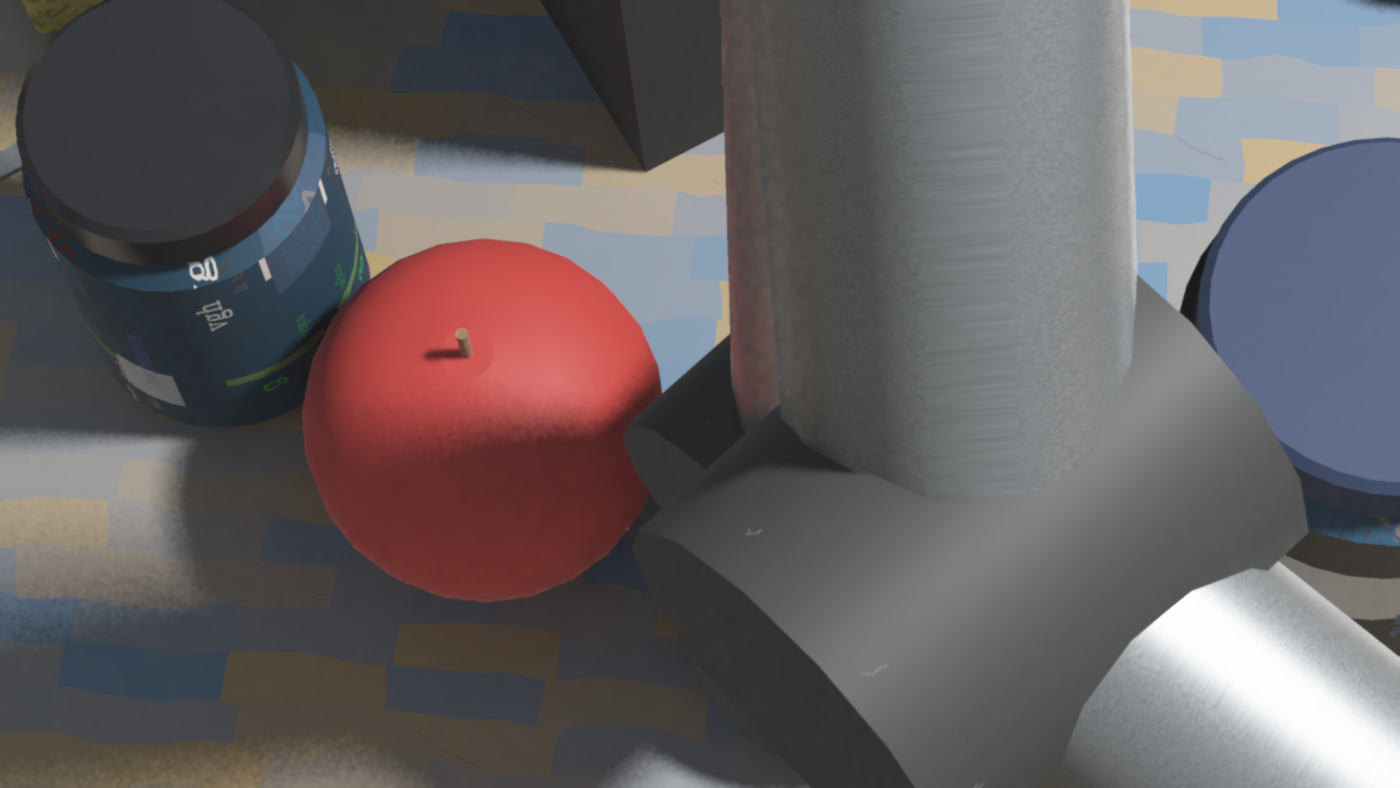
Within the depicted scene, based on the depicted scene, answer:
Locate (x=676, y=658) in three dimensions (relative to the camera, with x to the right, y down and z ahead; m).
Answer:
(-0.005, 0.058, 0.849)

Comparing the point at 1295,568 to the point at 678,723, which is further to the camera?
the point at 678,723

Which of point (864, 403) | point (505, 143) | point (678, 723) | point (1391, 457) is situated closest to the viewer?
point (864, 403)

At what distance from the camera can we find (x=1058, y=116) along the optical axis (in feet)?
1.55

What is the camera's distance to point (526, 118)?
0.90 meters

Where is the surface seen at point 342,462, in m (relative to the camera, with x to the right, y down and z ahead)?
(-0.074, 0.014, 0.810)

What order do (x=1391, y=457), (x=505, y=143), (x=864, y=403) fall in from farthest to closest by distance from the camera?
1. (x=505, y=143)
2. (x=1391, y=457)
3. (x=864, y=403)

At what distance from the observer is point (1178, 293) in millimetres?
877

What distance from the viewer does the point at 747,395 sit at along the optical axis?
27.95 inches

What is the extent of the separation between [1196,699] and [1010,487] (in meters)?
0.04

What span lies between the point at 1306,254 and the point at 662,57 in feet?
0.54

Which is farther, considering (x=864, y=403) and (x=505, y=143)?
(x=505, y=143)

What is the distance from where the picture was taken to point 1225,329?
2.477ft

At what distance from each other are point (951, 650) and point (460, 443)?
320 mm

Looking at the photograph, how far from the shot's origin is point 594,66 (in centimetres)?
88.9

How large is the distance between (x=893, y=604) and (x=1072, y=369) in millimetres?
37

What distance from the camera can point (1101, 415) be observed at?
495 mm

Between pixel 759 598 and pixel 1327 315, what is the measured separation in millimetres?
293

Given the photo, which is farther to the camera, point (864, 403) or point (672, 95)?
point (672, 95)

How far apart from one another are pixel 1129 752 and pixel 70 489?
41.7 centimetres

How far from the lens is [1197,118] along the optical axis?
0.89 metres

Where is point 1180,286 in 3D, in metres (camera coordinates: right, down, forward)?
(0.108, -0.024, 0.878)

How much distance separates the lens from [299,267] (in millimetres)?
820
